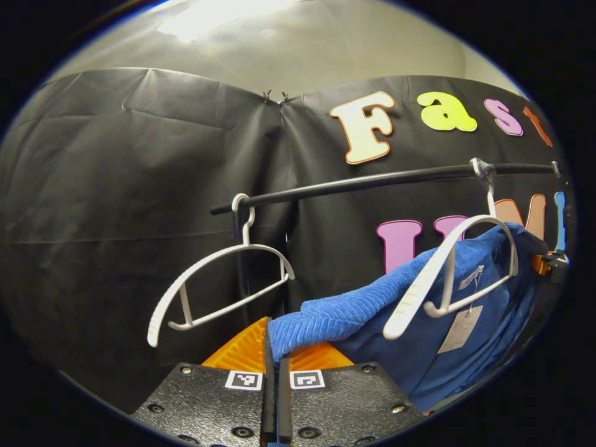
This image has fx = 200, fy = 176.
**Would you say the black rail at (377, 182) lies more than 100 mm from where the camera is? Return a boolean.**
true

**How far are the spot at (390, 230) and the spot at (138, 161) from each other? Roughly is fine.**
Just about 715 mm.

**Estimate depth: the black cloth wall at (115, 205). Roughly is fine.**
Roughly 249 mm from the viewpoint.

